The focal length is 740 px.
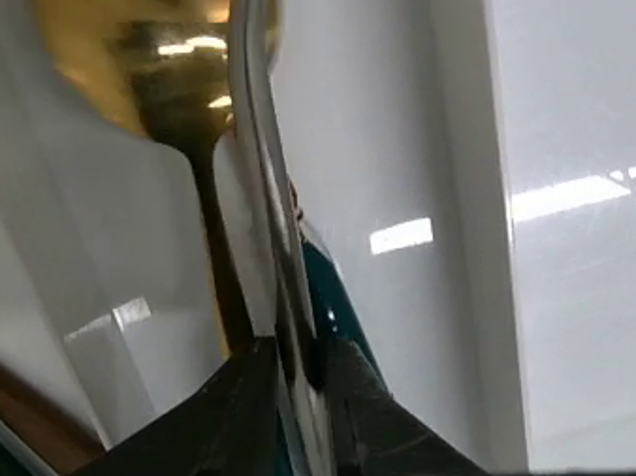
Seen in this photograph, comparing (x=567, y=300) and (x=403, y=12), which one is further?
(x=567, y=300)

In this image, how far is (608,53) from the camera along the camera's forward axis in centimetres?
14.6

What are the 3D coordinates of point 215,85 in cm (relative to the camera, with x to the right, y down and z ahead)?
(-1.8, -2.6, 12.7)

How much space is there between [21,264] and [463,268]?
0.306 ft

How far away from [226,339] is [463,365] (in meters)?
0.06

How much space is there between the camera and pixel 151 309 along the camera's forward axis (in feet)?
0.51

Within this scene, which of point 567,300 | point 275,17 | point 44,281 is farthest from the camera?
point 567,300

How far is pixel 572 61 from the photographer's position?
0.15 m

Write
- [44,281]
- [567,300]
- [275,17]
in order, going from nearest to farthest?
[275,17], [44,281], [567,300]

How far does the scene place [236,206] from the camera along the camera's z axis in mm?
142

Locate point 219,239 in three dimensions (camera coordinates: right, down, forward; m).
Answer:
(-0.019, 0.000, 0.145)

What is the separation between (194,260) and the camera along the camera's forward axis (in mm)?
150

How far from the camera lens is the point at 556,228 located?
0.16 metres

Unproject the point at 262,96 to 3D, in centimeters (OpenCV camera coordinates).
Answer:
(-1.0, -2.5, 13.1)

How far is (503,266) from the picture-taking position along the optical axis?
15.8 centimetres

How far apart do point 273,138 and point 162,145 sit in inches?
0.83

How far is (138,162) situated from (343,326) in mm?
53

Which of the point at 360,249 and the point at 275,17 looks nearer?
the point at 275,17

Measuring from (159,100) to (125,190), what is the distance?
0.077 ft

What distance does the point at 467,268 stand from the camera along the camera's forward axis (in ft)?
0.54

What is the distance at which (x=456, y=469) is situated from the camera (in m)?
0.08

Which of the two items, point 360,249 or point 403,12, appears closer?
point 403,12

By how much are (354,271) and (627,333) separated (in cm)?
7.3
